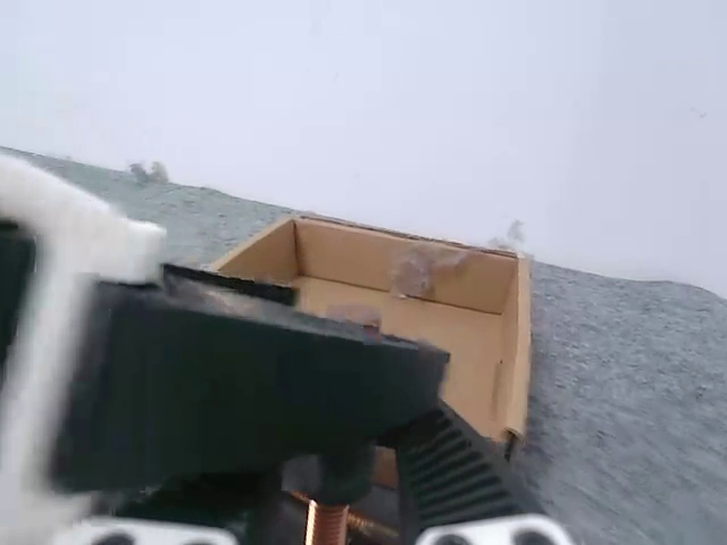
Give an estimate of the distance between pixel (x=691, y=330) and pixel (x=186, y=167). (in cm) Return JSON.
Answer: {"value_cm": 47.9}
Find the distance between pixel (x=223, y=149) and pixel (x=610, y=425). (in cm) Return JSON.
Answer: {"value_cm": 42.9}
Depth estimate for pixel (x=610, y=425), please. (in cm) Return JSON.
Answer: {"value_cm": 25.0}
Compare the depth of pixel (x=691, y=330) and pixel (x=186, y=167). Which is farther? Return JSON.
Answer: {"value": "pixel (x=186, y=167)"}
